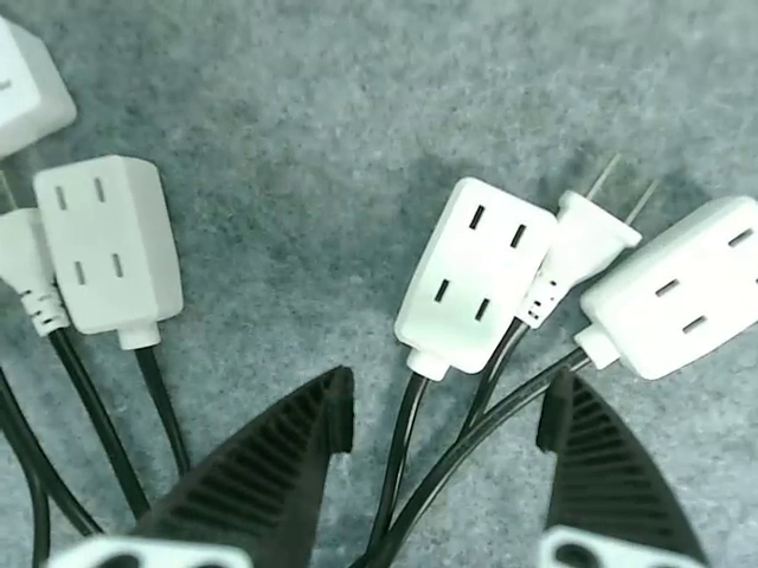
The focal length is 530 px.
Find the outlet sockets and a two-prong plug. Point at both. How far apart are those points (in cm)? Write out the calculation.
Outlet sockets: at (474, 273), depth ≈ 14.1 cm
Two-prong plug: at (586, 236), depth ≈ 14.3 cm
Offset across the image ≈ 3.2 cm
Depth offset = 14.3 − 14.1 = 0.2 cm
Distance = √(offset across the image² + depth offset²) = √(3.2² + 0.2²) = 3.2 cm
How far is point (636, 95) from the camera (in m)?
0.15
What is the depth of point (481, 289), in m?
0.14
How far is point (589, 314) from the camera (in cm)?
15.1
